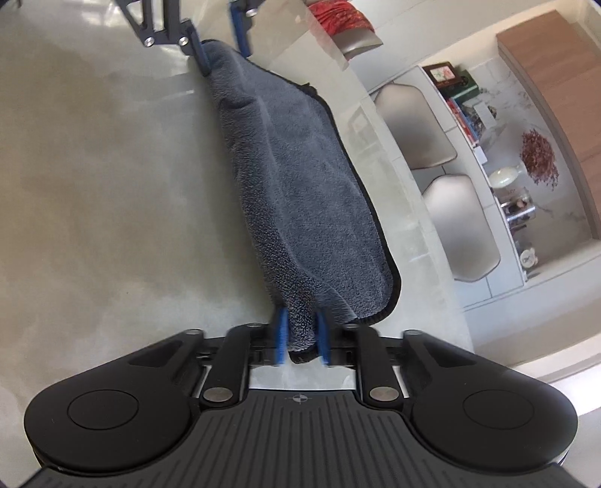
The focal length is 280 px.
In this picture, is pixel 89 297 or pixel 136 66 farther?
pixel 136 66

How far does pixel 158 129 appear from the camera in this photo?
0.147 metres

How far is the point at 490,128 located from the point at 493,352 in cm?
125.7

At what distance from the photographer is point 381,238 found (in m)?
0.288

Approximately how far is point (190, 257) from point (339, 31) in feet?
4.417

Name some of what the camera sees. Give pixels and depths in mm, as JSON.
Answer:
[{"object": "towel", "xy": [308, 195], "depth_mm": 222}]

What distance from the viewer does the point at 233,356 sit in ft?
0.249

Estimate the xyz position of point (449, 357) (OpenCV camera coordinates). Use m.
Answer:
(0.044, 0.032, 0.071)

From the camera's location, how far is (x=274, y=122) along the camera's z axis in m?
0.222

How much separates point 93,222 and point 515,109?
1.890 metres

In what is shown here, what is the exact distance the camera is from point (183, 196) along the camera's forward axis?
0.487 ft

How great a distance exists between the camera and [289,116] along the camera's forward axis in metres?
0.245

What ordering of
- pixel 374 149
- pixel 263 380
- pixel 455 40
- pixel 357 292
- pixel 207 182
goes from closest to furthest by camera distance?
pixel 263 380, pixel 207 182, pixel 357 292, pixel 374 149, pixel 455 40

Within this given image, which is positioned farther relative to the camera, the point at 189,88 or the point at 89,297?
the point at 189,88

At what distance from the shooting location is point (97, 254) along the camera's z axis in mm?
101

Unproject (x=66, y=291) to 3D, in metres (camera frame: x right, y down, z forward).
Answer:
(-0.096, 0.017, 0.085)

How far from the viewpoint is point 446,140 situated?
104.6 centimetres

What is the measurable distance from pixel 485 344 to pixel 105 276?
1531mm
